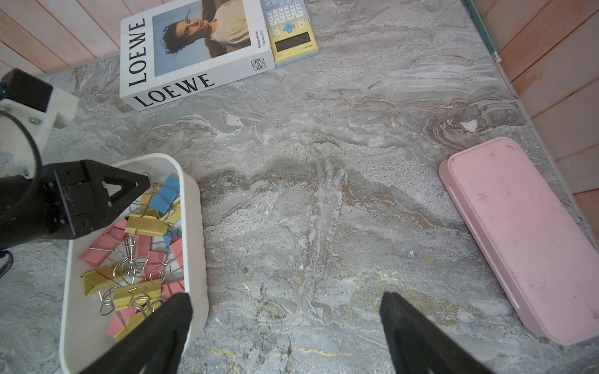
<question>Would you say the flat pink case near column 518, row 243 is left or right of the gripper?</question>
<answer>For the flat pink case near column 518, row 243, it's right.</answer>
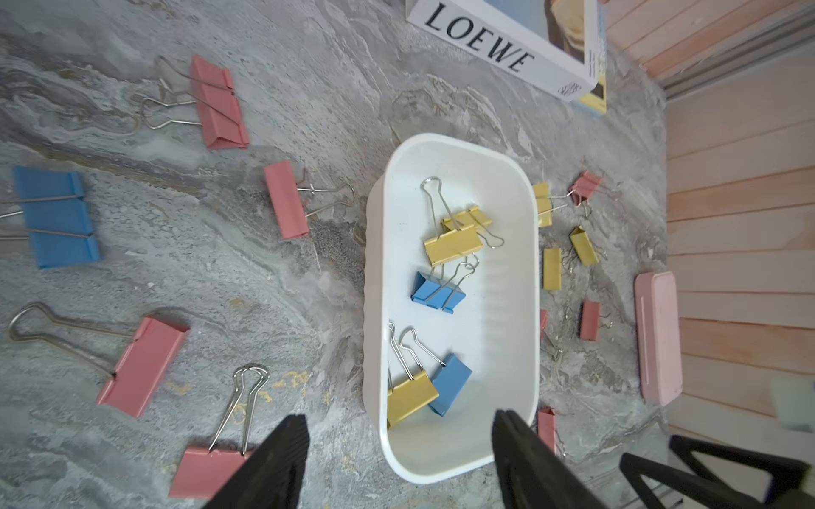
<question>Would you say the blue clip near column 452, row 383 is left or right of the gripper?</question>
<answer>For the blue clip near column 452, row 383, it's right.</answer>
